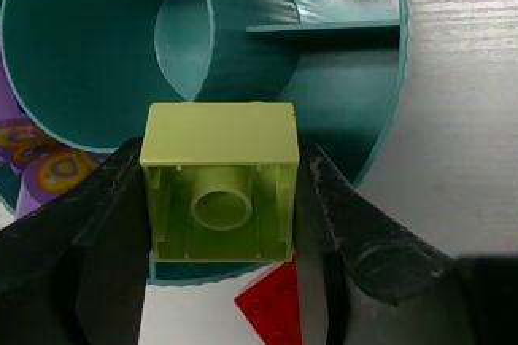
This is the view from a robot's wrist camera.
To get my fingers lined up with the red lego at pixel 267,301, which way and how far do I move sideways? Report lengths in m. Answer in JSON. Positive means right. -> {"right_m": 0.014}
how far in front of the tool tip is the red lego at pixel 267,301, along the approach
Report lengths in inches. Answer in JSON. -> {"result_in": 0.4}
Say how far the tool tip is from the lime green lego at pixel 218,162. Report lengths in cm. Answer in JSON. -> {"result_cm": 2.0}
